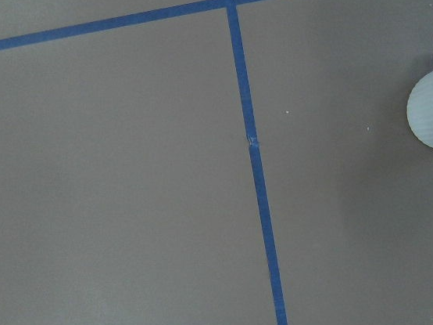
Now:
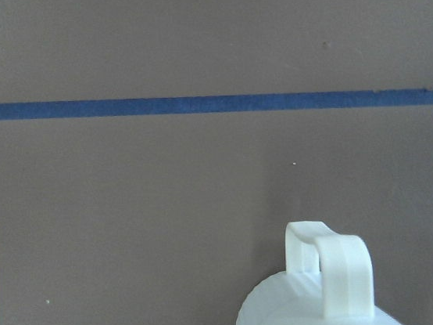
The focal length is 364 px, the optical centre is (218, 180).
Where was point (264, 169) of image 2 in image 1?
[412, 10]
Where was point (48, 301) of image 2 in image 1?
[287, 112]
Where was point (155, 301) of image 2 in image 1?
[353, 102]
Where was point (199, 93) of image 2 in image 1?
out of view
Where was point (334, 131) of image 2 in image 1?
out of view
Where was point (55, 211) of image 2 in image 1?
[284, 55]
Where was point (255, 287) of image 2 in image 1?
[414, 85]
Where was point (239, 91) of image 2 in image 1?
out of view
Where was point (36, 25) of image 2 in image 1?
out of view
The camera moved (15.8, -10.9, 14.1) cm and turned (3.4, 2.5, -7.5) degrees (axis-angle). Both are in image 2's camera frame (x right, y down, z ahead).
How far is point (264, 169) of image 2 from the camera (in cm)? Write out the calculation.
Match in image 1: (412, 10)
Lens distortion: small
Without the rotation = (412, 10) rotated by (-3.4, -2.5, 7.5) degrees = (406, 63)
Disparity in x = 406 − 264 = 142 px
Pixels from centre = 406 − 218 = 188 px
Depth = (focal length × move right − pixels from centre × move ahead) / disparity = (364 × 15.8 − 188 × 14.1) / 142 = (5751.2 − 2650.8) / 142 = 3100.4 / 142 = 21.8 cm
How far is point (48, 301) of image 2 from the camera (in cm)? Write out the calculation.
Match in image 1: (287, 112)
Lens distortion: small
Without the rotation = (287, 112) rotated by (-3.4, -2.5, 7.5) degrees = (277, 143)
Disparity in x = 277 − 48 = 229 px
Pixels from centre = 277 − 218 = 59 px
Depth = (focal length × move right − pixels from centre × move ahead) / disparity = (364 × 15.8 − 59 × 14.1) / 229 = (5751.2 − 831.9) / 229 = 4919.3 / 229 = 21.5 cm
